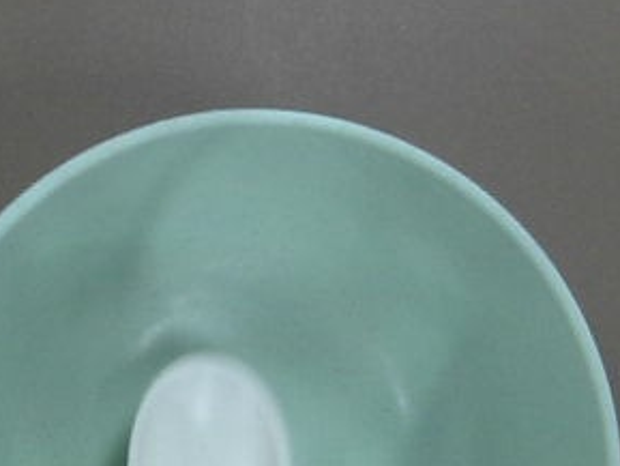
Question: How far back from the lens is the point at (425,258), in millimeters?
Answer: 208 mm or so.

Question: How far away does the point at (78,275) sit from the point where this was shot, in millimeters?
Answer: It's about 200 mm away.

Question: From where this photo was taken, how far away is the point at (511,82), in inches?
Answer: Depth: 10.5 in.

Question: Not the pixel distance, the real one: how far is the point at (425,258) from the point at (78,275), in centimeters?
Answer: 7.1 cm or so.

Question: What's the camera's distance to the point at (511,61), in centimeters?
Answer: I'd estimate 26.6 cm.

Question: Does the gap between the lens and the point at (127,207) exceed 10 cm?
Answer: Yes

